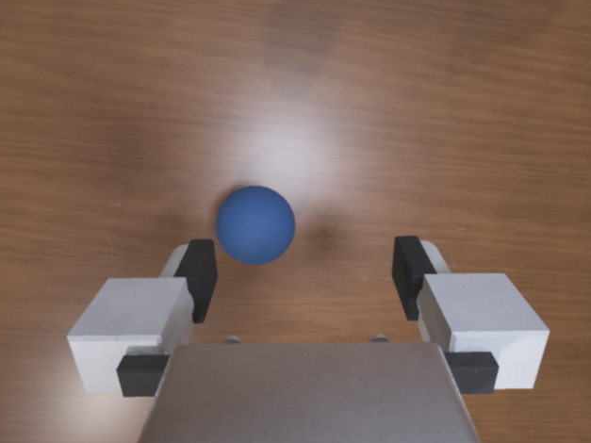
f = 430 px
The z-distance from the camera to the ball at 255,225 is 21 cm.
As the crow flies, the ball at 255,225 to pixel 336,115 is 9 cm.
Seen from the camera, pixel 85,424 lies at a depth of 26 cm.
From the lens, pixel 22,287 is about 24 cm away.
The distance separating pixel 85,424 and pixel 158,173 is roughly 16 cm.
